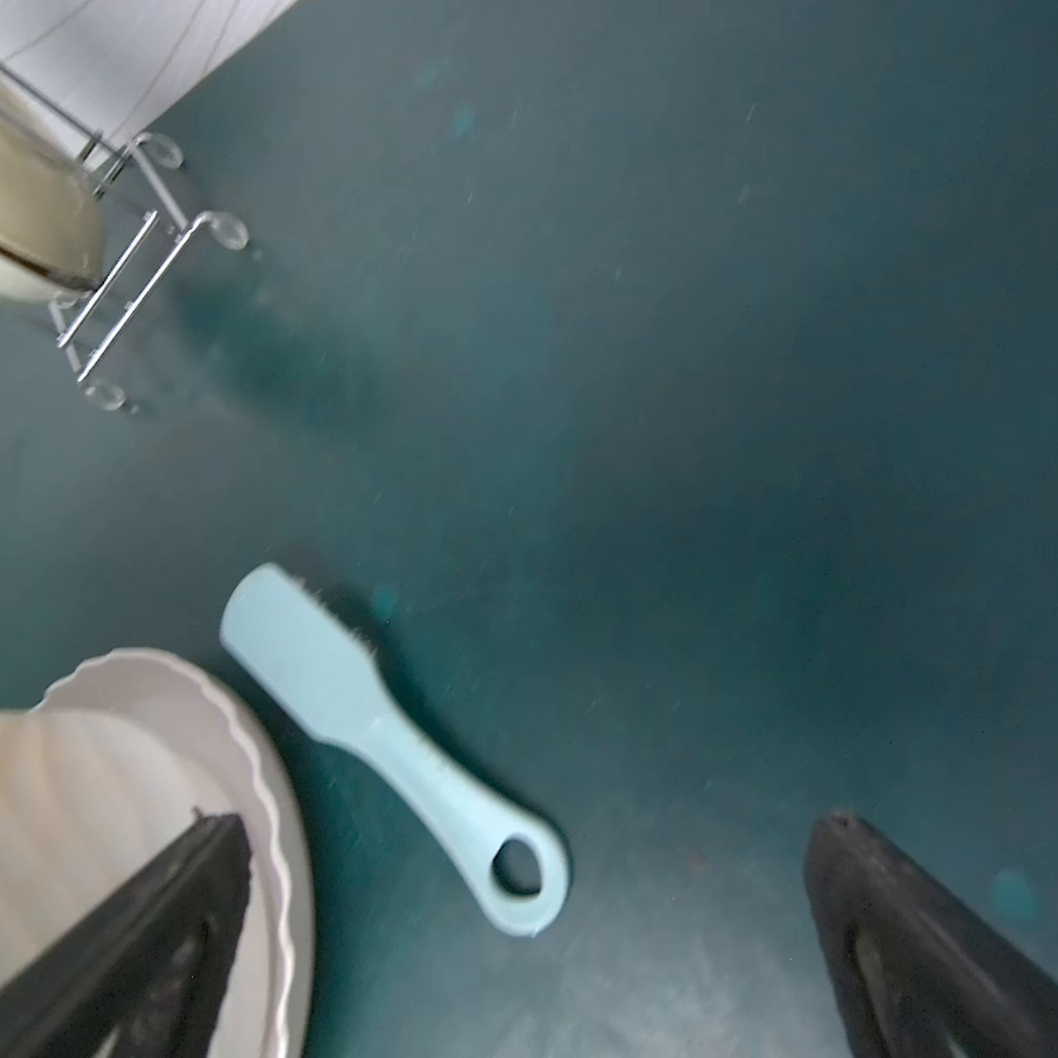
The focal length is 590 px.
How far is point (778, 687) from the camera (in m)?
0.180
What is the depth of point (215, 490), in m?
0.307
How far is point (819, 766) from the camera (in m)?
0.170
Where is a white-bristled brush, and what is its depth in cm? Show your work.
Pixel: (289, 641)
Edges: (239, 585), (558, 913)
Size in the image = √((558 − 239)² + (913 − 585)²) = 458 px
Real size ≈ 17.1 cm
Distance = focal length × real size ÷ size in the image = 590 × 17.1 ÷ 458 = 22.0 cm
